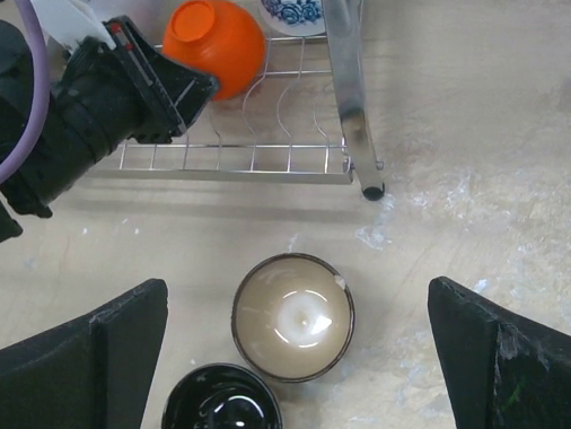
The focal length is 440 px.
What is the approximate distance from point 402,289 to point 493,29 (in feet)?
0.957

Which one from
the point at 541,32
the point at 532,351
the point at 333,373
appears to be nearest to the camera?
the point at 532,351

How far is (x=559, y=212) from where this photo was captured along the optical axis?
0.402 meters

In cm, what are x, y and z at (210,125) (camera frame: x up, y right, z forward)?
(10.3, -8.8, 53.0)

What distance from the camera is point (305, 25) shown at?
0.456 meters

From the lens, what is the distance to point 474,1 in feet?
1.582

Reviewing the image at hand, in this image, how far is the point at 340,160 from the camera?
47.5 centimetres

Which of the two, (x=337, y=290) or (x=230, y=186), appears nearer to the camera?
(x=337, y=290)

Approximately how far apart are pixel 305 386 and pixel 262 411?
4.7 cm

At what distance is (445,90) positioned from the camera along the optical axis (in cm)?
46.4

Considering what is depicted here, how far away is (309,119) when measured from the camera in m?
0.497

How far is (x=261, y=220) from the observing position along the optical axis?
1.579ft

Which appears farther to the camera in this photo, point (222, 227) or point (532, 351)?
point (222, 227)

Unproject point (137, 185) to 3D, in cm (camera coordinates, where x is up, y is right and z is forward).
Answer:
(3.4, -17.7, 53.7)

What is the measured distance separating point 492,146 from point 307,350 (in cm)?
27.1

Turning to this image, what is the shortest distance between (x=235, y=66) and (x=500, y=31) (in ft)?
0.918

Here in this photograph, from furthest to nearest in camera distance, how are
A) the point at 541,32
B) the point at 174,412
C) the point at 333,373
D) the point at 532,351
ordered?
the point at 541,32, the point at 333,373, the point at 174,412, the point at 532,351

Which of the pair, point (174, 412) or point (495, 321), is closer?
point (495, 321)

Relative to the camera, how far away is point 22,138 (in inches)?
10.47

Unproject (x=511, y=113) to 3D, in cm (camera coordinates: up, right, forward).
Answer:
(10.1, 22.6, 43.9)

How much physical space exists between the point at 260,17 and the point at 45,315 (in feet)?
1.443

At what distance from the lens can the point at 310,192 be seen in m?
0.474

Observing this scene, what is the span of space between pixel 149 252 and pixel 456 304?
1.439 feet
